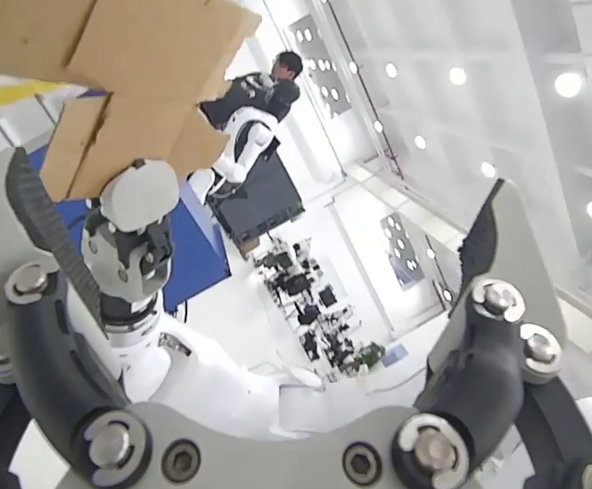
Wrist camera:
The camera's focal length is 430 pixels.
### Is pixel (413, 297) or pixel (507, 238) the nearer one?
pixel (507, 238)

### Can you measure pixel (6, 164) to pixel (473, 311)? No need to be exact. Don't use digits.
eleven centimetres

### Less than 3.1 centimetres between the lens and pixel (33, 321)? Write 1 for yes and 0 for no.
0

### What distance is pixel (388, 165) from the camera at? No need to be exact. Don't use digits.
seven hundred eighty-one centimetres

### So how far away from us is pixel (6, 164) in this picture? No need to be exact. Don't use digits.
ten centimetres

